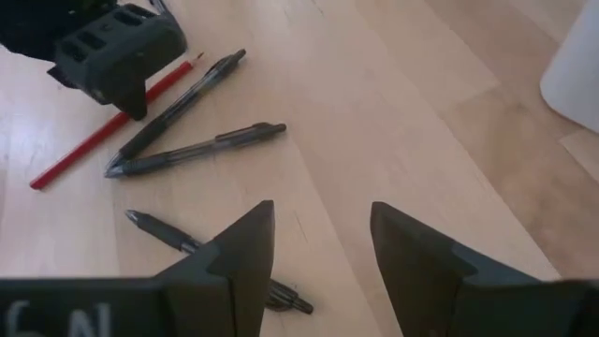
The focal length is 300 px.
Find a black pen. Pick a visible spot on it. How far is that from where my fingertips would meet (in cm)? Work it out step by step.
Where the fingertips would meet: pixel (328, 220), depth ≈ 10.9 cm
Black pen: pixel (256, 134), depth ≈ 21.2 cm
Ahead = object depth − fingertip depth = 21.2 − 10.9 = 10.3 cm
Right of the fingertips ≈ -4.0 cm
Down from the fingertips ≈ -4.2 cm
Straight-line distance = √(ahead² + right² + down²) = √(10.3² + (-4.0)² + (-4.2)²) = 11.8 cm
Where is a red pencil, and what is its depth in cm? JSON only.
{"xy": [117, 122], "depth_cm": 25.0}
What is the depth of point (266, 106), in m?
0.228
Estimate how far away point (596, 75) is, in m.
0.148
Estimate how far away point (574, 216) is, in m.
0.155
